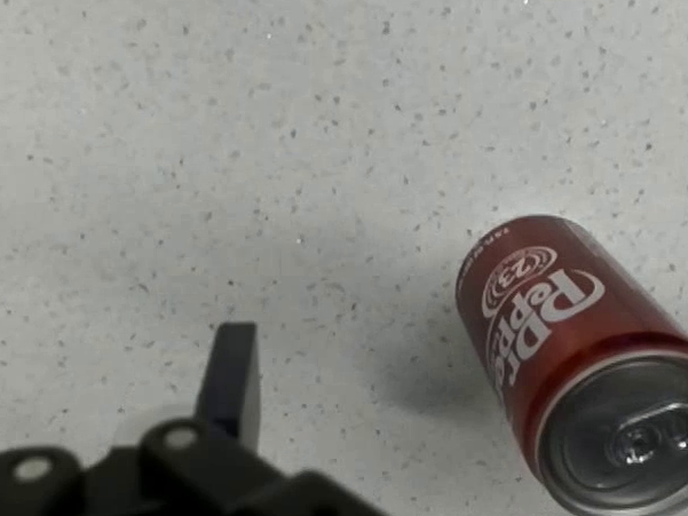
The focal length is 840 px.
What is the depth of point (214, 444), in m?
0.111
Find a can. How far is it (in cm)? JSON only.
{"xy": [590, 356], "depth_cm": 21.3}
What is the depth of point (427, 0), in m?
0.274
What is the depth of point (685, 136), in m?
0.297
